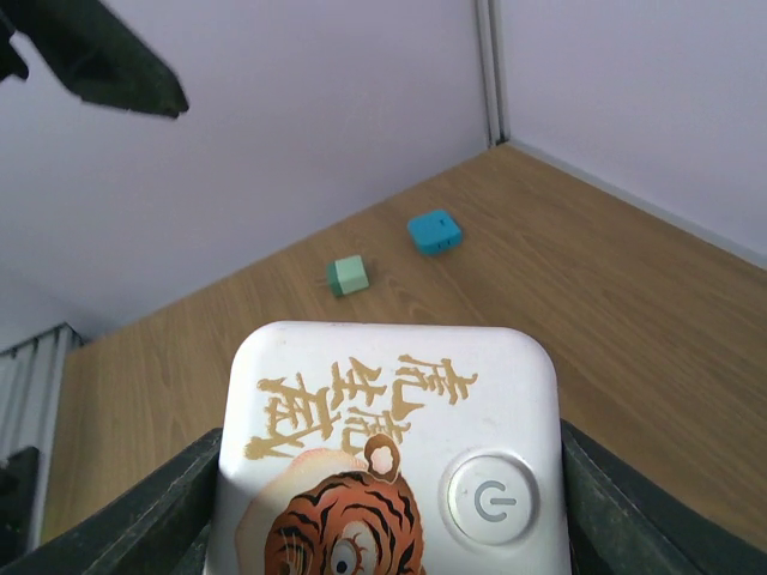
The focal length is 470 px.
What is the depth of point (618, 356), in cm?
41.0
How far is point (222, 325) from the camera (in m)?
0.580
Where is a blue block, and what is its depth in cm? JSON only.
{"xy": [435, 232], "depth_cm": 57.9}
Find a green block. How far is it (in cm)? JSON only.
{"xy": [348, 278], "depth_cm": 54.4}
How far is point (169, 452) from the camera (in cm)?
45.5
